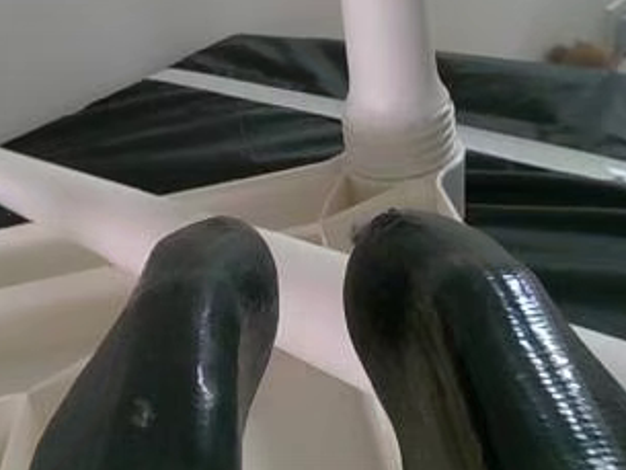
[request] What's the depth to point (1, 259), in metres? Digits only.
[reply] 0.370
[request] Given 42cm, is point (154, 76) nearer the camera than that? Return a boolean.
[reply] False
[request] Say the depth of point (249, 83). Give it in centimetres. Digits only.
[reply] 62.4
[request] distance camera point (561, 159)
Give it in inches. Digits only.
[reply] 18.1
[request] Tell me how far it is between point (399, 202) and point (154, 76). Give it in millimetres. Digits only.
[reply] 359
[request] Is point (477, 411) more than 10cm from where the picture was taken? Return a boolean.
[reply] False
